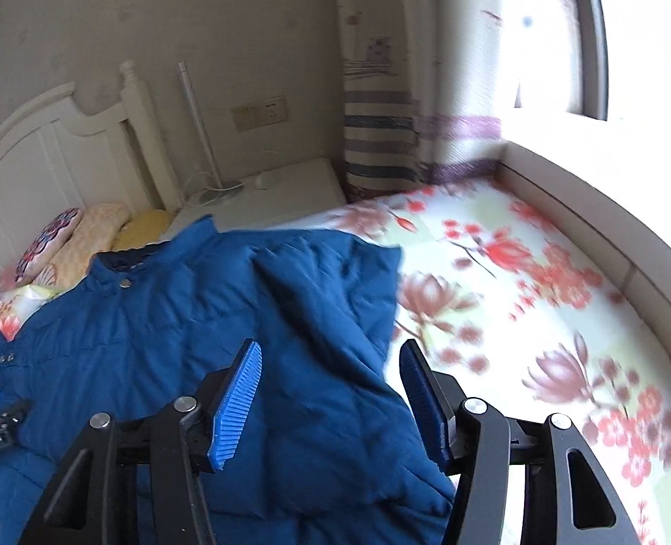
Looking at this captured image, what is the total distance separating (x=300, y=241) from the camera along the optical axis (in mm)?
244

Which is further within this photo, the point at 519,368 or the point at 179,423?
the point at 519,368

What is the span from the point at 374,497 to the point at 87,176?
124.7cm

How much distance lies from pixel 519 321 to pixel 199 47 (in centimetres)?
103.3

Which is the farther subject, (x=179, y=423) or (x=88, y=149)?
(x=88, y=149)

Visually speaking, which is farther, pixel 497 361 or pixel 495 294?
pixel 495 294

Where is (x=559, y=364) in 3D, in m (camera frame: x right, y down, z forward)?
(0.138, 0.056, 0.142)

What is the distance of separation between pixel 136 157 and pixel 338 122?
706mm

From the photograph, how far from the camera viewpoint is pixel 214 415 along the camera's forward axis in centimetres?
7.0

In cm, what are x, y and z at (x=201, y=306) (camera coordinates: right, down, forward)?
(-10.1, 2.6, 21.2)

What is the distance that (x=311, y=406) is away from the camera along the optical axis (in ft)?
0.473

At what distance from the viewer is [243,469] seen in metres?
0.123

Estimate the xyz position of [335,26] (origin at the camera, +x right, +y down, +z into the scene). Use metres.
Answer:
(0.005, -0.750, 0.696)

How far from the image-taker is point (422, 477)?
4.24 inches

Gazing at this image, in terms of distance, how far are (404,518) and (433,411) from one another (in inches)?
2.69

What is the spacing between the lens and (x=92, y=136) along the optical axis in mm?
717

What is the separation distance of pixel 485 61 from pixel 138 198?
109.2 centimetres

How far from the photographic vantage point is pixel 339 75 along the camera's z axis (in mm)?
803

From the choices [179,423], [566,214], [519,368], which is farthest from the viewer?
[566,214]

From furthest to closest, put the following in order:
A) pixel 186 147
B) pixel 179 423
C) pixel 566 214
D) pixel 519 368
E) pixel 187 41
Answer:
pixel 186 147, pixel 187 41, pixel 566 214, pixel 519 368, pixel 179 423

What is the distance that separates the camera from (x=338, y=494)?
107 mm

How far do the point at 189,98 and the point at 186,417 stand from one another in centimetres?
96.0

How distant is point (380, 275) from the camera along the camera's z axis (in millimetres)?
214
